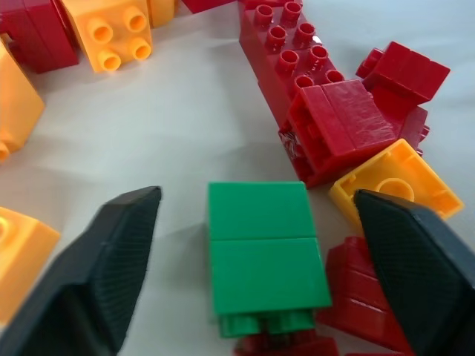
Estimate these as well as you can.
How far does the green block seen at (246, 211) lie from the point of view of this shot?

About 3.6in.

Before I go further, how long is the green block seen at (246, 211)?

close to 1.3in

